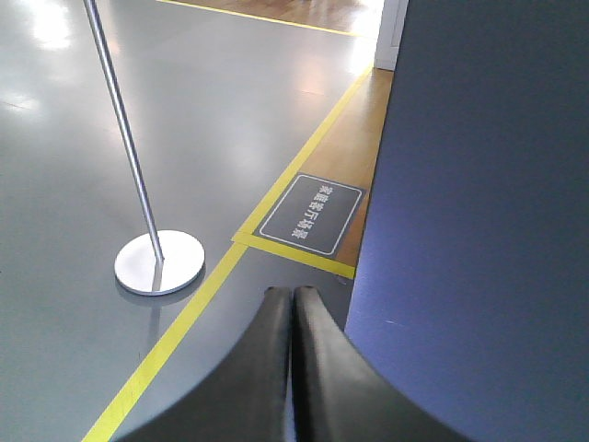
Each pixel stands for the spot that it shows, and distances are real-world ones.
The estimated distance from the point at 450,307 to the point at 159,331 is 91.9 centimeters.
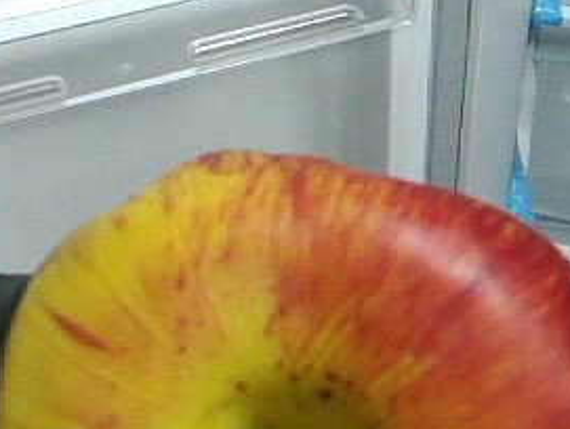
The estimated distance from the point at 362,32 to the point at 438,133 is 17.9 centimeters.
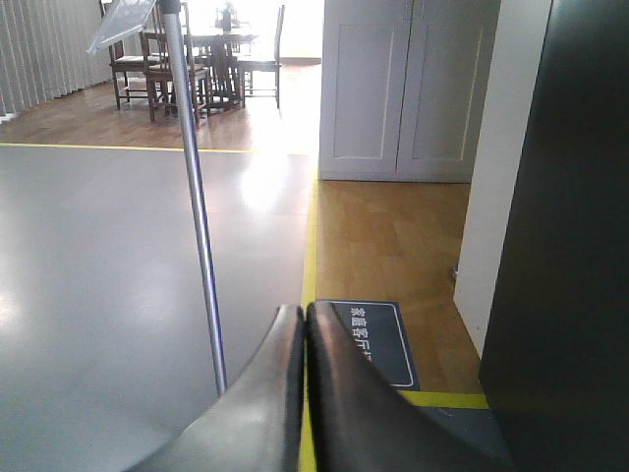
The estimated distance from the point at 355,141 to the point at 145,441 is 212.6 centimeters.
